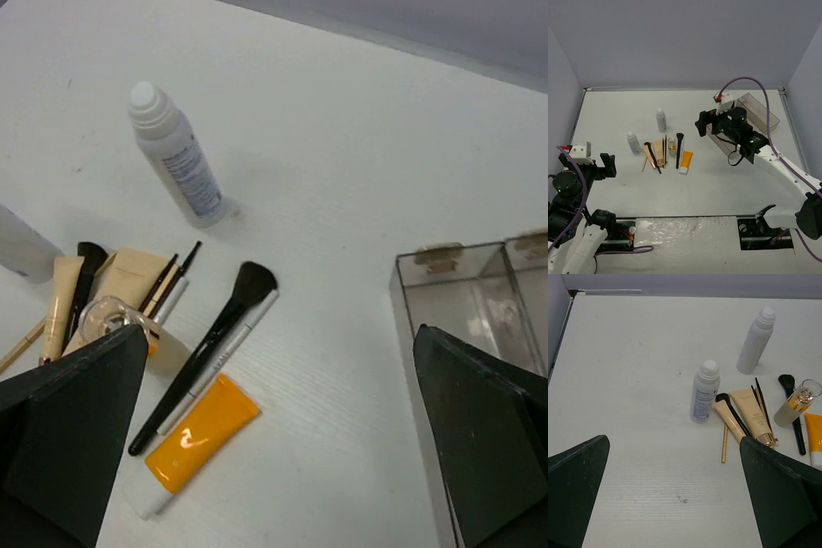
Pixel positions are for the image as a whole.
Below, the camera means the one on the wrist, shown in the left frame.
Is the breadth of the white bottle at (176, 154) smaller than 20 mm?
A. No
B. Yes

A

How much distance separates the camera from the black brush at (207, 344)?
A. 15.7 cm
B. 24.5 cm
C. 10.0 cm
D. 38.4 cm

D

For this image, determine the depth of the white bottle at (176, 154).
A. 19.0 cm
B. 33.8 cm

B

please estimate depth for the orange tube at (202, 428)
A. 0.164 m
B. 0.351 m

B

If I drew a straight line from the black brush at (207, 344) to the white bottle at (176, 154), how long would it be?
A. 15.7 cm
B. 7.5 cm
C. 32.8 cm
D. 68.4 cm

A

